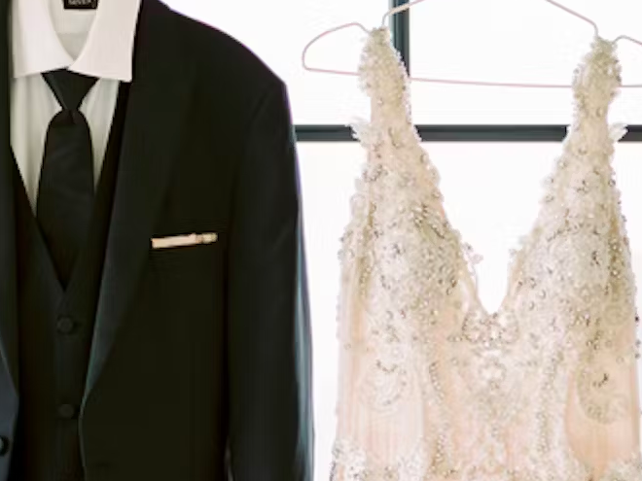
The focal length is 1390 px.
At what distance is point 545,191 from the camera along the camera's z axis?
6.22 ft

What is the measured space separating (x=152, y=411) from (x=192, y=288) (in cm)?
17

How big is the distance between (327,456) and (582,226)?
0.60 m

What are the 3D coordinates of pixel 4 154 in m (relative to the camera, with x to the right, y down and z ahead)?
(-0.40, -0.11, 1.74)

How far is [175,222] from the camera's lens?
1.79m

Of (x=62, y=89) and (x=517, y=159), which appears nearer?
(x=62, y=89)

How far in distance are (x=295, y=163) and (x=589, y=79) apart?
16.1 inches

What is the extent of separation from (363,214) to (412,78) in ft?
1.12

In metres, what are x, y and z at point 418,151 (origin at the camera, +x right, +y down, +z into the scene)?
(0.13, -0.12, 1.87)

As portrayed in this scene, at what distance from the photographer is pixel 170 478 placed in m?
1.74

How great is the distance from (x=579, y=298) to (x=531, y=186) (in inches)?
16.9

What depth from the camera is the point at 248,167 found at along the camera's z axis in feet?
6.06

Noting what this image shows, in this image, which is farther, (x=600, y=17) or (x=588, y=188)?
(x=600, y=17)

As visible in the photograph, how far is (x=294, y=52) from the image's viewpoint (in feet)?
7.28

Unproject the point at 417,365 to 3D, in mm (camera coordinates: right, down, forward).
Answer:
(125, 162, 1800)

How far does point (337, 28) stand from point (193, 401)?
532 millimetres

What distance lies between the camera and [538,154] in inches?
87.8

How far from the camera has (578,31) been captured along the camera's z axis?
225 centimetres

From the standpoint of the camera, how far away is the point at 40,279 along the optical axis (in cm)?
176

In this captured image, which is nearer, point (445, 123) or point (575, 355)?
point (575, 355)

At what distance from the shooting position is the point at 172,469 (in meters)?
1.75
